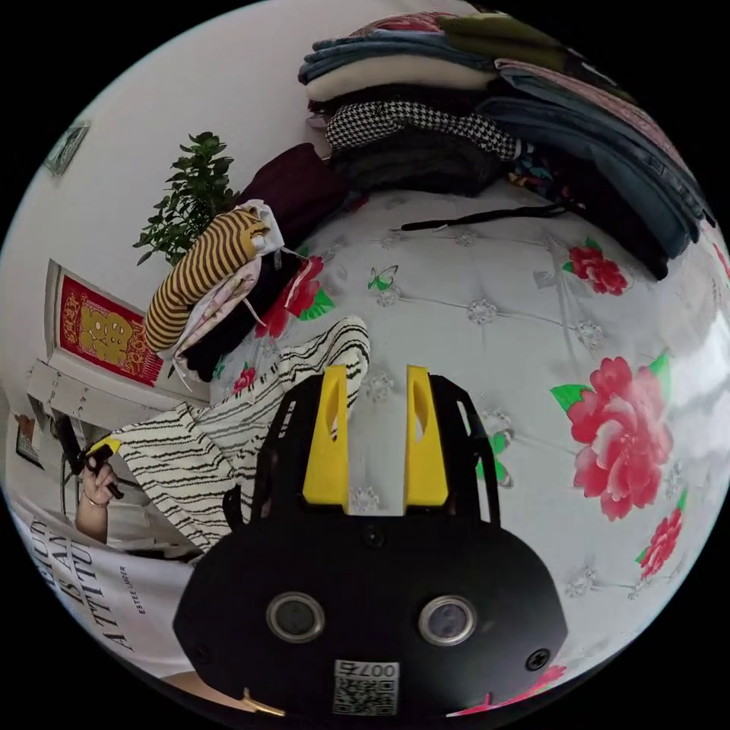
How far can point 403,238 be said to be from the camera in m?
0.360

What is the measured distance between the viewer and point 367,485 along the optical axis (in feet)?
0.740

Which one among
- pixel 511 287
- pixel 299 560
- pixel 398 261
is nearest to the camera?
pixel 299 560

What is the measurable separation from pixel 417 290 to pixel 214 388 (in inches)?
23.58

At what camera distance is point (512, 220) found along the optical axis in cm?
26.0

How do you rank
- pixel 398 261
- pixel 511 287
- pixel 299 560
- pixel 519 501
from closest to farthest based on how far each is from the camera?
pixel 299 560, pixel 519 501, pixel 511 287, pixel 398 261

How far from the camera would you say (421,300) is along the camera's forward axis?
0.971ft

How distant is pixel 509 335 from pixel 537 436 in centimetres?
11.9

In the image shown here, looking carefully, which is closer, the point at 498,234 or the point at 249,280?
the point at 498,234

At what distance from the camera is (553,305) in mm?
201

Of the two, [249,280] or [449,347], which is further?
[249,280]

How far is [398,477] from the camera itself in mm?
216

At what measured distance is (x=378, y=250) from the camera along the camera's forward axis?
0.379 m

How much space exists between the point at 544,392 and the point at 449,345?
0.407ft

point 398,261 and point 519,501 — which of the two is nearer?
point 519,501

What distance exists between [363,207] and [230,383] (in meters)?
0.585

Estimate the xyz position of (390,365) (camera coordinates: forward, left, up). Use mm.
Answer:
(284, -31, 9)

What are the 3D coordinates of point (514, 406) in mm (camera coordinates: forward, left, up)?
(192, -154, -36)

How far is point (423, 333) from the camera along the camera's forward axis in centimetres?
27.6

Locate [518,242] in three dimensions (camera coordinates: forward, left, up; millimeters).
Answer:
(245, -234, 199)

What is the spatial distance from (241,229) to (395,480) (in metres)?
0.531

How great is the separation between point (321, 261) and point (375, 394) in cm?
36.5

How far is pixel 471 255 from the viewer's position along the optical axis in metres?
0.279
